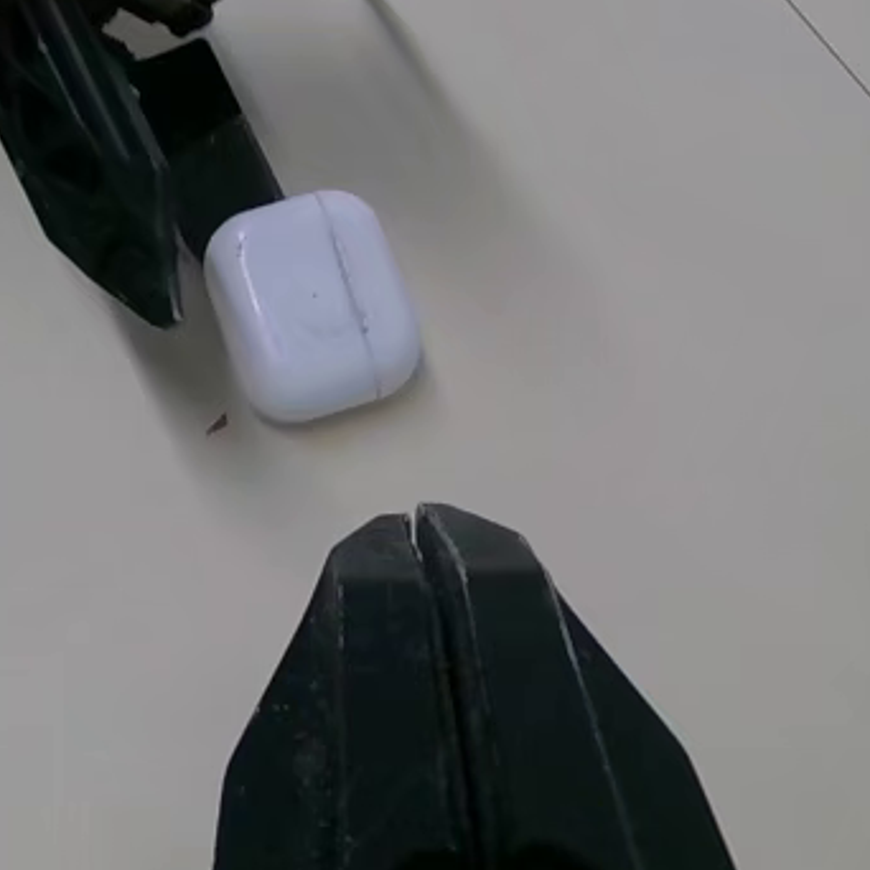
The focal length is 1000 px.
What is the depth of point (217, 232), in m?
0.240
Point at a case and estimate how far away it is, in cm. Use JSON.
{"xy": [311, 301], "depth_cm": 23.2}
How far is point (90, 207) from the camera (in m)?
0.191
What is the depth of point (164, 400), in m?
0.237
